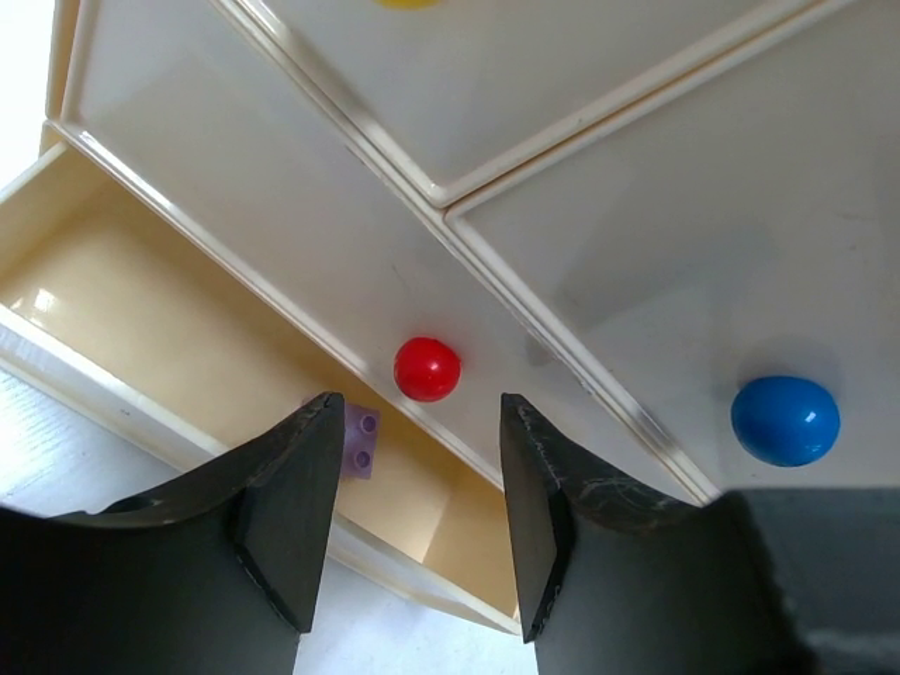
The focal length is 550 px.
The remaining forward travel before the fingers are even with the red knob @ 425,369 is 0.4 inches.
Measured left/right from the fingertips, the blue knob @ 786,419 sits 2.9 inches right.
